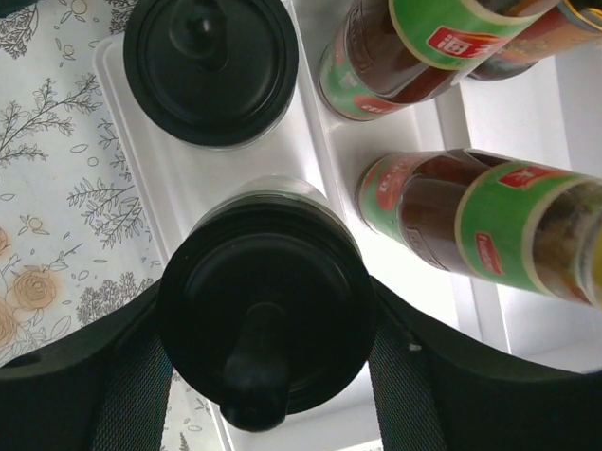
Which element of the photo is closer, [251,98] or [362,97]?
[251,98]

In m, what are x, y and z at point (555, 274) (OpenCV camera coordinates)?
(0.064, 0.012, 0.105)

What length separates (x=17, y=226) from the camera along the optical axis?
0.249 meters

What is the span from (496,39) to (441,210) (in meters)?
0.059

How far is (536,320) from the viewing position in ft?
0.959

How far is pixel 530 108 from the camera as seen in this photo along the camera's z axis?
0.882 ft

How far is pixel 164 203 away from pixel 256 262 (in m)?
0.169

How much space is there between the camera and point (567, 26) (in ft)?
0.549

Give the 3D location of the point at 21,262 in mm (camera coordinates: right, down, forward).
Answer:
(-181, 24, 253)

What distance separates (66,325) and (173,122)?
190 millimetres

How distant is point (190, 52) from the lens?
118 mm

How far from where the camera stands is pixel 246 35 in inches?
5.36

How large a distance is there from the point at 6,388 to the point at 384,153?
24.4cm

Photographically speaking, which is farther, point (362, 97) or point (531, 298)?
point (531, 298)

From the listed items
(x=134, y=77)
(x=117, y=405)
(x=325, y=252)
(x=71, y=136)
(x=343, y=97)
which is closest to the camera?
(x=117, y=405)

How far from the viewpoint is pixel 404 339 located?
0.321ft

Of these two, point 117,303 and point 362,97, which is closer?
point 362,97

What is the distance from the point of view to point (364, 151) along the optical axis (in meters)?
0.262

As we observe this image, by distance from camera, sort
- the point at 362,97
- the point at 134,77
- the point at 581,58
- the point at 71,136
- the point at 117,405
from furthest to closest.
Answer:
the point at 581,58 → the point at 71,136 → the point at 362,97 → the point at 134,77 → the point at 117,405

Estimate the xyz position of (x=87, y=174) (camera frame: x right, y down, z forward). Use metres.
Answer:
(-0.134, -0.032, 0.248)

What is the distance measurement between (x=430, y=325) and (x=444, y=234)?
58 mm

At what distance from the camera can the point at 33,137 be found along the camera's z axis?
9.52 inches

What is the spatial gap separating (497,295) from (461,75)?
0.599ft
